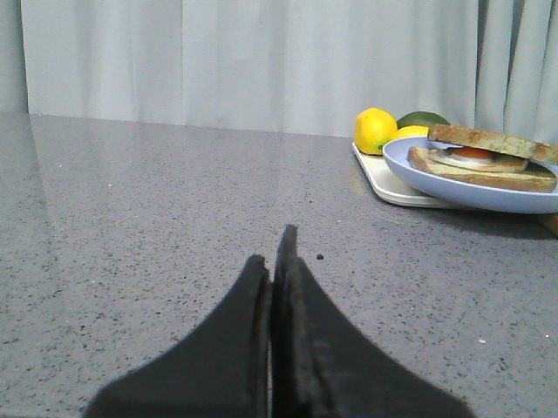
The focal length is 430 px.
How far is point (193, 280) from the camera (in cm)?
30.1
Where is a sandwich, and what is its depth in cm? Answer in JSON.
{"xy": [489, 158], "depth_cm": 45.8}
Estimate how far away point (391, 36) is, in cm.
72.5
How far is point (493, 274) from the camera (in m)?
0.33
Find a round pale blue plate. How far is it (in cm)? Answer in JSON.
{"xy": [452, 191], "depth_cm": 40.2}
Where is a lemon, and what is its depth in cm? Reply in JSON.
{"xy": [375, 125], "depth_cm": 62.5}
